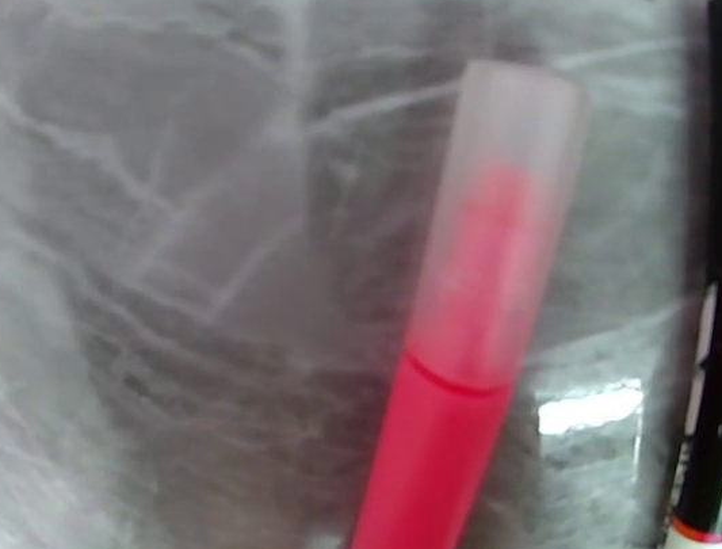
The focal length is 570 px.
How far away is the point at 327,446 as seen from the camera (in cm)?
8.2

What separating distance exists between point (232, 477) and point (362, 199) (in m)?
0.05

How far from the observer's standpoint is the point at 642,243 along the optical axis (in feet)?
0.24

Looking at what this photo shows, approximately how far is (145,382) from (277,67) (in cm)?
4.8

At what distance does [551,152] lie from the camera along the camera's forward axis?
61 mm

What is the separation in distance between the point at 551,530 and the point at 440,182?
0.06m

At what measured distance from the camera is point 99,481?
84 mm

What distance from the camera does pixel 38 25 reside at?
64mm

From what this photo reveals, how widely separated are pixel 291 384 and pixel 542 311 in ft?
0.12

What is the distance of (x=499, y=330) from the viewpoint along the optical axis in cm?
6.5

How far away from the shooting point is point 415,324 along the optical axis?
2.78 inches

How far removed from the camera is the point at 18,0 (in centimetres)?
6.2

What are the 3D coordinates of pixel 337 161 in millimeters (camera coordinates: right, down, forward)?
(-3, -14, 70)

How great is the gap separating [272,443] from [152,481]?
2.3 centimetres

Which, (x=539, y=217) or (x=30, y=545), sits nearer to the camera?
(x=539, y=217)

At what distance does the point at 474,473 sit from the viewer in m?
0.07

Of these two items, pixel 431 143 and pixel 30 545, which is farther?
pixel 30 545

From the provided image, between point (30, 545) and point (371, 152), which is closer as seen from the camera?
point (371, 152)

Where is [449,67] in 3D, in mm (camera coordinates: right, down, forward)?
(11, -26, 66)

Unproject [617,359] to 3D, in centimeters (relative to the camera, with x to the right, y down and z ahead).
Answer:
(3.8, 1.2, 7.8)
